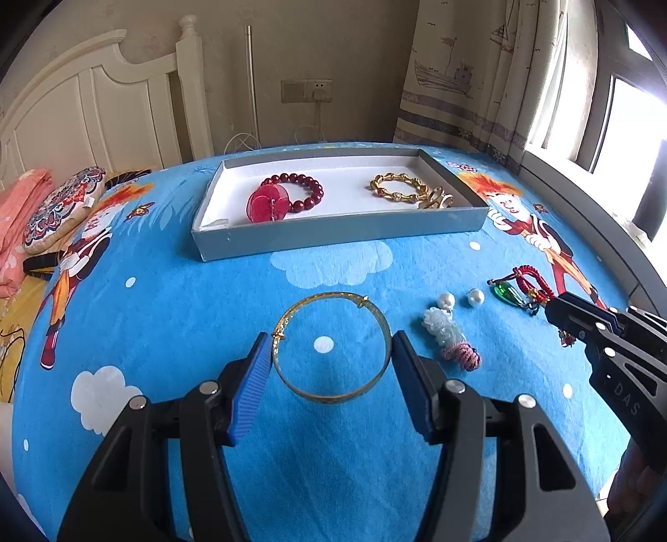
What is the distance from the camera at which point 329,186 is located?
30.2 cm

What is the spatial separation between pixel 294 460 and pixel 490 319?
0.562ft

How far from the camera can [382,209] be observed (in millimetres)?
267

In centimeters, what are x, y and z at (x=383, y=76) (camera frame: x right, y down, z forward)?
(18.5, -71.7, 71.5)

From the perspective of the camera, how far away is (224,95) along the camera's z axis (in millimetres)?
666

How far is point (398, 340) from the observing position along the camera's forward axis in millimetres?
109

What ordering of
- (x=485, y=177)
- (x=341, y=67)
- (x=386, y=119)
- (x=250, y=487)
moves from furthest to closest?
(x=386, y=119), (x=341, y=67), (x=485, y=177), (x=250, y=487)

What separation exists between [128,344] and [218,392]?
14.5 centimetres

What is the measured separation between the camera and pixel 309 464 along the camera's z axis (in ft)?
0.36

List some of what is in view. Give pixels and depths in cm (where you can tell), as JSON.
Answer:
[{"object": "grey tray", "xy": [334, 240], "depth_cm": 22.2}, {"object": "blue bedsheet", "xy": [167, 317], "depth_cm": 16.8}, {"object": "pale jade pendant", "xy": [438, 323], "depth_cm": 16.0}, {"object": "gold bangle", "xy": [332, 347]}]

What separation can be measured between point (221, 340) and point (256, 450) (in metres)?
0.08

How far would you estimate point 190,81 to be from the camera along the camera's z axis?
0.55 m

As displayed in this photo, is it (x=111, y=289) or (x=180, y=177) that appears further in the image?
(x=180, y=177)

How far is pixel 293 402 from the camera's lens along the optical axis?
13.4 cm

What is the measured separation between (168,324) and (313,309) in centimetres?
11.2

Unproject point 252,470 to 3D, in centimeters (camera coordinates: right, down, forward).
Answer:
(-4.2, 10.5, 10.3)

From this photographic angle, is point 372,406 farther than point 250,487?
Yes

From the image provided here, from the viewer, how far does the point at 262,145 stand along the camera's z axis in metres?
0.83
